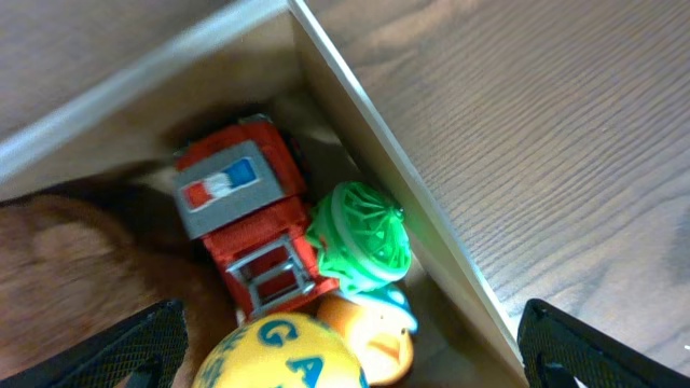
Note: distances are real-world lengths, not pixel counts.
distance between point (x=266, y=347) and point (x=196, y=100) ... 4 inches.
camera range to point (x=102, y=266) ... 5 inches.
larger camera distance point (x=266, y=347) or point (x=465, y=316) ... Point (x=465, y=316).
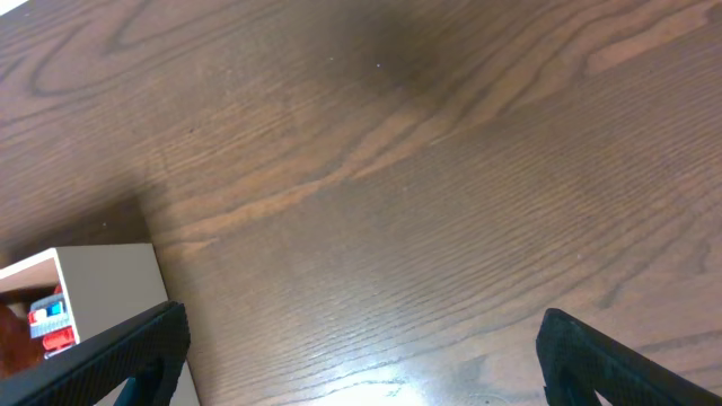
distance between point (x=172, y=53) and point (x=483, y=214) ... 14 inches.
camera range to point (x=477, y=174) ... 13 inches.
